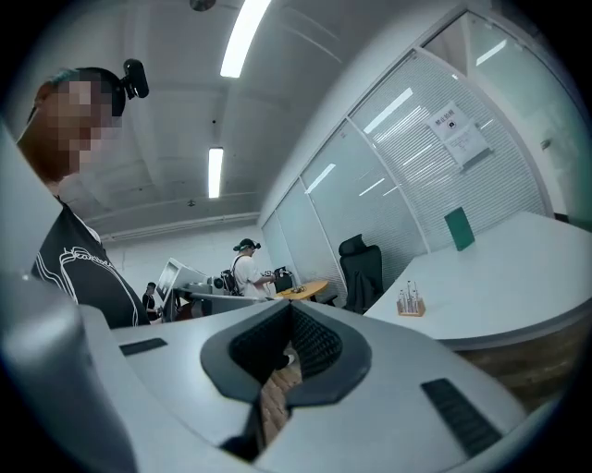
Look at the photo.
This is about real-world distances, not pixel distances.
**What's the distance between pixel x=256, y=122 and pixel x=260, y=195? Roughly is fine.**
6 ft

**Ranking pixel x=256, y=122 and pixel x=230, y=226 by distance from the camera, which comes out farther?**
pixel x=230, y=226

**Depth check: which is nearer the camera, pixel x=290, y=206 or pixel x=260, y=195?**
pixel x=290, y=206

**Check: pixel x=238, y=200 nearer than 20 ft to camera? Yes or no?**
yes

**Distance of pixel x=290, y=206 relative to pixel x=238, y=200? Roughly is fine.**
7 ft

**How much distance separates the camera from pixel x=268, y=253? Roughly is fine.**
13 ft

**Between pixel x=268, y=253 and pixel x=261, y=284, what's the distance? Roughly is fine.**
8 ft

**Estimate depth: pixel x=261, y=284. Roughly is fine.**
5 ft

